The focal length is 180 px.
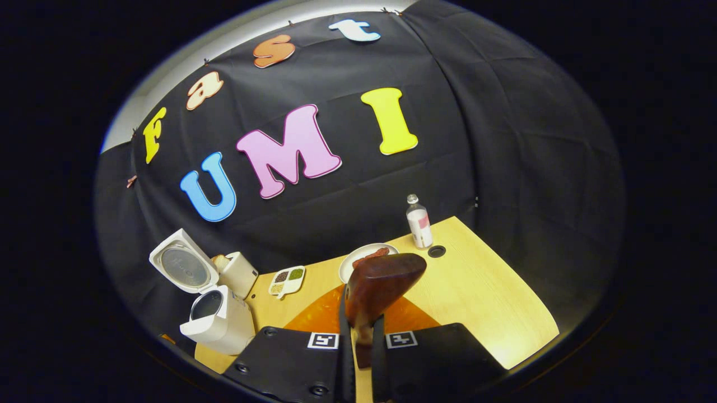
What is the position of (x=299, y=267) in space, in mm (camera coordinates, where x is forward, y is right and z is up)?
(639, -232, -272)

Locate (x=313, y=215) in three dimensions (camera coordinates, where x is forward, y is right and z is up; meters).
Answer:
(0.701, -0.181, -0.043)

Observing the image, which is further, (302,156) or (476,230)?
(476,230)

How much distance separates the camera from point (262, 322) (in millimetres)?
404

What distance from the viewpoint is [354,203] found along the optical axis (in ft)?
2.31

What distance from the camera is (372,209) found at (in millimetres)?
723

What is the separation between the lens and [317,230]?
72.6 cm

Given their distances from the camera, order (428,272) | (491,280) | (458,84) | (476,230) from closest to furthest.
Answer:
(491,280) < (428,272) < (458,84) < (476,230)

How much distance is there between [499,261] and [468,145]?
627 mm

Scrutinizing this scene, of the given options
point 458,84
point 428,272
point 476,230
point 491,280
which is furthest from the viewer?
point 476,230

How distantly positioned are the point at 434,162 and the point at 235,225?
930 mm

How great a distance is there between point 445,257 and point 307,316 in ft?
1.51

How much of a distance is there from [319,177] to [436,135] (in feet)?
1.71

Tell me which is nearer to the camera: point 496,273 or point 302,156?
point 496,273

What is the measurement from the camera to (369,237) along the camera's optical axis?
0.77 m

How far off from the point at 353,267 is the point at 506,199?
2.387 ft

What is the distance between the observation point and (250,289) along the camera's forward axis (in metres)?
0.59

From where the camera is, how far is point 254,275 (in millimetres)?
655

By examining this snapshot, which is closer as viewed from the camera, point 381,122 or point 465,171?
point 381,122

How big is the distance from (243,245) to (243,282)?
0.21 meters

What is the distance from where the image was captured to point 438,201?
76.3cm

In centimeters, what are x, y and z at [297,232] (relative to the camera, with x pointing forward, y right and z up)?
(72.0, -25.9, -12.6)

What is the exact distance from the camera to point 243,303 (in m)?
0.43
